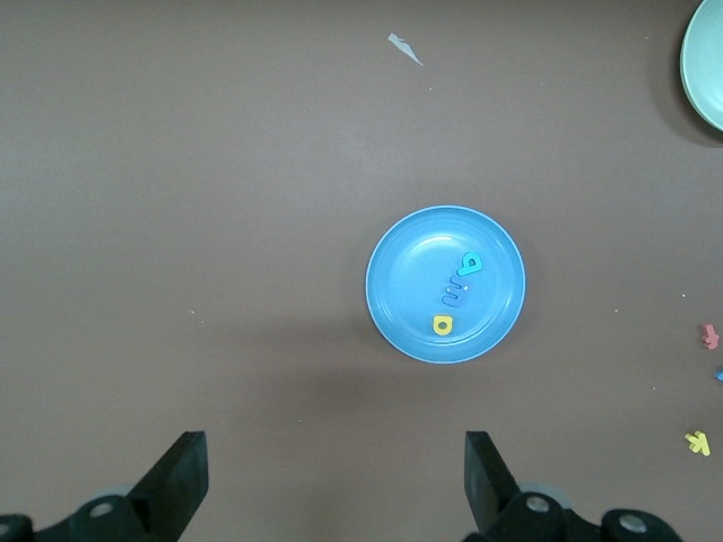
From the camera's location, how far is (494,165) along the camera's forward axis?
0.547 metres

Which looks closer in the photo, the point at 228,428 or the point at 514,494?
the point at 514,494

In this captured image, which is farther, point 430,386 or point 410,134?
point 430,386

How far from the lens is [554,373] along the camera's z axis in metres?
0.576

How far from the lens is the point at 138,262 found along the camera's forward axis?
0.564 metres

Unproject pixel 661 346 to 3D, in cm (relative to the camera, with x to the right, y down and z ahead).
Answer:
(39.0, 9.2, 57.1)

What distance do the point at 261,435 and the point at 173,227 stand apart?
29.8cm

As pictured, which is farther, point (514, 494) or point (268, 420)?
point (268, 420)

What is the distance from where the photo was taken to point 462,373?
0.577 m

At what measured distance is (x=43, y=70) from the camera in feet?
1.768

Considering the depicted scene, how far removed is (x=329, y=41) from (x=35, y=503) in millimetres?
731

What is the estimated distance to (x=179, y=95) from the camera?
0.541m

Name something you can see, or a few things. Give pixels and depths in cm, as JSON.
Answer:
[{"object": "blue plate", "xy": [406, 250], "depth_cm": 55.1}]

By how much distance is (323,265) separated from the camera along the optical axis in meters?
0.563

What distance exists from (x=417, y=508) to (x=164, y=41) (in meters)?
0.690

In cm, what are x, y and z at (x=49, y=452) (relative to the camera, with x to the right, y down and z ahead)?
(-43.2, 24.1, 59.3)

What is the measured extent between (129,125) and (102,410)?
1.238ft

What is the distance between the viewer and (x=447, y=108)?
54.0 centimetres
